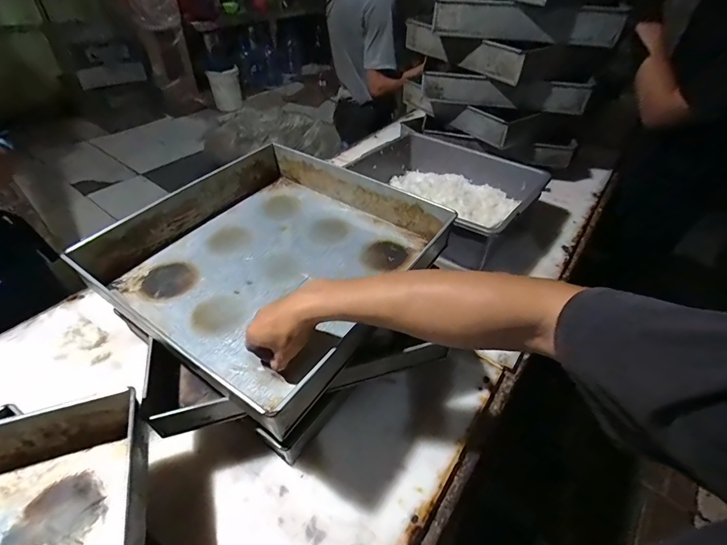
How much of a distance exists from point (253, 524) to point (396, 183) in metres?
0.783

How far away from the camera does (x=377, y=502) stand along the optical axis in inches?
18.27

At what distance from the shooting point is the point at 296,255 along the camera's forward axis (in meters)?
0.624

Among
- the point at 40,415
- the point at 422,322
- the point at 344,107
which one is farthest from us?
the point at 344,107

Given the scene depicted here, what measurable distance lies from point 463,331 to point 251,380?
267 millimetres

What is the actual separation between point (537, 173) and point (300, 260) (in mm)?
570

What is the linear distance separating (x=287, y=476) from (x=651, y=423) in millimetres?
411

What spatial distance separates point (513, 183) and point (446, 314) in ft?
2.148

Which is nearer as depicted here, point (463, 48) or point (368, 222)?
point (368, 222)

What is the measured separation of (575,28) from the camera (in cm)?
83.8

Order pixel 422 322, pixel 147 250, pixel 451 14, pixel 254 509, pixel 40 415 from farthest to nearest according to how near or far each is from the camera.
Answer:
pixel 451 14, pixel 147 250, pixel 254 509, pixel 40 415, pixel 422 322

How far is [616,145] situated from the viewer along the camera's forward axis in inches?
38.19

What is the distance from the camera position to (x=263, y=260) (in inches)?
23.91

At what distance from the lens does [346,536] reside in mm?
437

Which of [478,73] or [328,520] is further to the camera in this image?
[478,73]

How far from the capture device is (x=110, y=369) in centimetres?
59.2

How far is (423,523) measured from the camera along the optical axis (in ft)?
1.466

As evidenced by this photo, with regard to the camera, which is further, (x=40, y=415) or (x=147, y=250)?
(x=147, y=250)

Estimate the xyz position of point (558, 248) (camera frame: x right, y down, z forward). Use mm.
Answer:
(435, -54, 834)

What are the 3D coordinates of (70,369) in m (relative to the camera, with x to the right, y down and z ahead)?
(-0.454, 0.150, 0.578)

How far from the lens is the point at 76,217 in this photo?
227.2 centimetres

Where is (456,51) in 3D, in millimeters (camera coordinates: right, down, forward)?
(230, -549, 927)

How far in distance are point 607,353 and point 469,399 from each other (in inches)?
13.37
